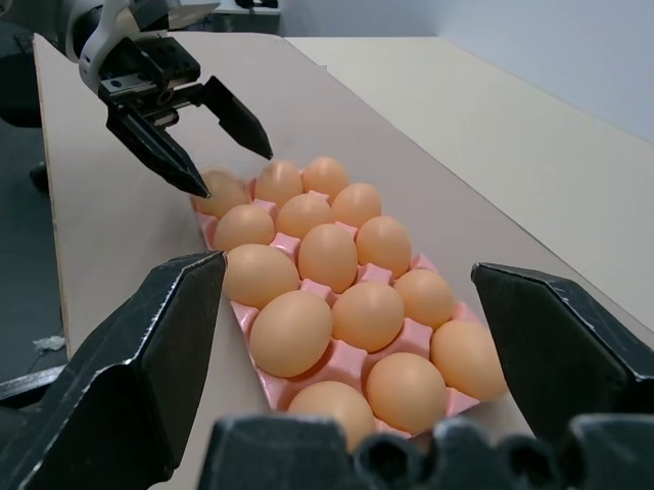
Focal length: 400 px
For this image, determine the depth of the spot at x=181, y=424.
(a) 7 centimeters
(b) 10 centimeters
a
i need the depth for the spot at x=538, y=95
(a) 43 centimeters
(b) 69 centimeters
b
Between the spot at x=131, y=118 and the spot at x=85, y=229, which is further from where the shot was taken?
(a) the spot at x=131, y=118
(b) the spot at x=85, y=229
b
